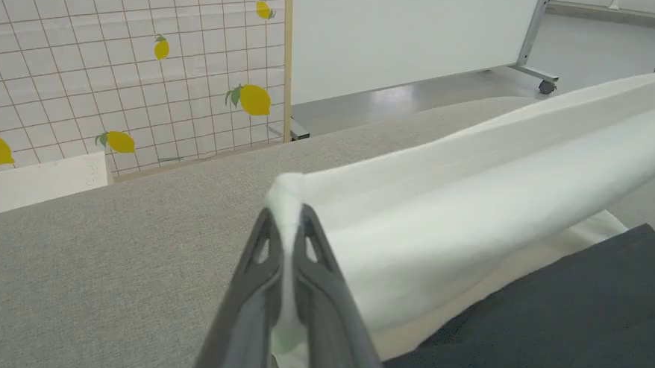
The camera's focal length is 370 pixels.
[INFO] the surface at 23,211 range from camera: 32 centimetres
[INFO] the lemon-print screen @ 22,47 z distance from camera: 60 centimetres
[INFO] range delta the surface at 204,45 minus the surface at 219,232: 47 centimetres
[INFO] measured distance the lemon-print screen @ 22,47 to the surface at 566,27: 299 centimetres
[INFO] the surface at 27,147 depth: 70 centimetres
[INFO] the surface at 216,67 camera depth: 83 centimetres
